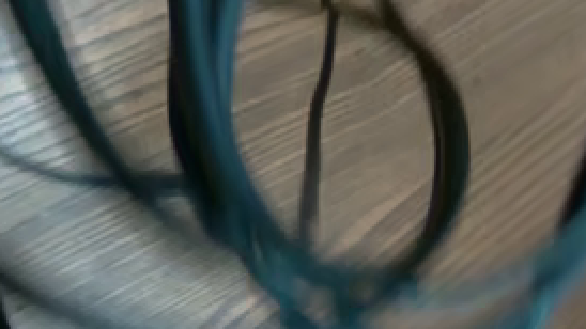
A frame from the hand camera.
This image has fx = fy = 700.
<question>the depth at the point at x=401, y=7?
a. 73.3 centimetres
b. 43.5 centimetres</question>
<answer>b. 43.5 centimetres</answer>
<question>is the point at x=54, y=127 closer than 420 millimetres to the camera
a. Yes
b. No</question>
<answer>a. Yes</answer>
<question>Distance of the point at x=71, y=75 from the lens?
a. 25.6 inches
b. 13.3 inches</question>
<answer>b. 13.3 inches</answer>
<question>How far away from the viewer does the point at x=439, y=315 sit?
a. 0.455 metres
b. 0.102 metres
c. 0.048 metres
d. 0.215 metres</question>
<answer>a. 0.455 metres</answer>
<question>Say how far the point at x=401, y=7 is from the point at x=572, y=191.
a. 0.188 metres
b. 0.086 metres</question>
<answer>a. 0.188 metres</answer>
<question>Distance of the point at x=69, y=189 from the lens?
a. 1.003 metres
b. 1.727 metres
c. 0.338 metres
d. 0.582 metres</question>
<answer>c. 0.338 metres</answer>
